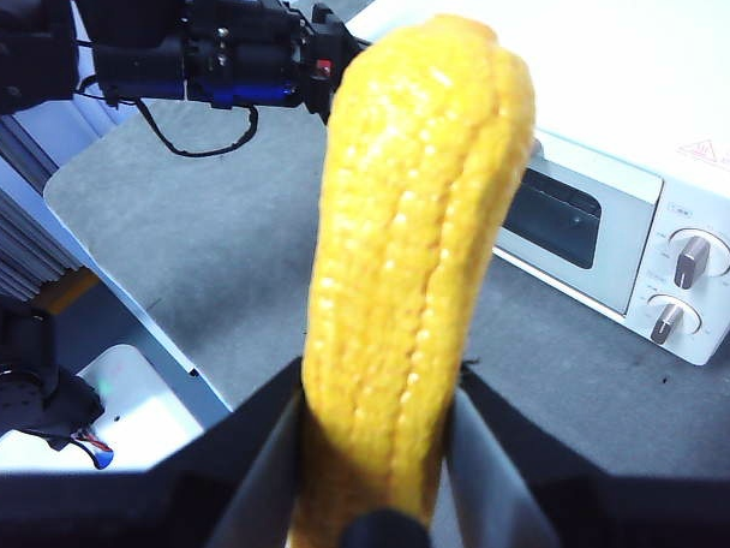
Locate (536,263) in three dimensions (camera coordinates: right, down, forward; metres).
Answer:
(0.154, -0.009, 0.484)

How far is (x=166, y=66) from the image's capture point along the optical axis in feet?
1.16

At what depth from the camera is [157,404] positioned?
534 mm

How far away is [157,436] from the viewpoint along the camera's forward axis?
0.52 meters

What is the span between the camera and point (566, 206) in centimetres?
39.5

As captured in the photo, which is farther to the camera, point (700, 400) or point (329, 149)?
point (700, 400)

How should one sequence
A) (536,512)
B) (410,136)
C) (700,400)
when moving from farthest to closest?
(700,400) > (410,136) > (536,512)

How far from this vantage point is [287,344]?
0.54 m

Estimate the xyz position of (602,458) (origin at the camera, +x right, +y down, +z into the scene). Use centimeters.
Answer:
(18.3, 14.2, 41.8)

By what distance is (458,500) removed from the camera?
2.58 inches

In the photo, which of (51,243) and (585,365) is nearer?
(585,365)

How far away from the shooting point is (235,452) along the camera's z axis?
77 mm

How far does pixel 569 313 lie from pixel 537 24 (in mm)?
245

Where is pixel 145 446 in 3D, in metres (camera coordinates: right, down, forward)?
(-0.204, 0.160, 0.513)

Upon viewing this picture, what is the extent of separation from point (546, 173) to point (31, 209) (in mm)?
1359

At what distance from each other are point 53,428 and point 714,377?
57.1 centimetres

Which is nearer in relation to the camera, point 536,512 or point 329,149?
point 536,512

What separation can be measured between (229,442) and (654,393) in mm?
442

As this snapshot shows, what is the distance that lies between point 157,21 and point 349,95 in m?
0.30

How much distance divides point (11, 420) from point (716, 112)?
0.57 meters

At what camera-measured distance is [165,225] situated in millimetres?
674

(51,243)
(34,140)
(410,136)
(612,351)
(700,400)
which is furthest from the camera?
(51,243)

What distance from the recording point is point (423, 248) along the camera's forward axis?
88mm
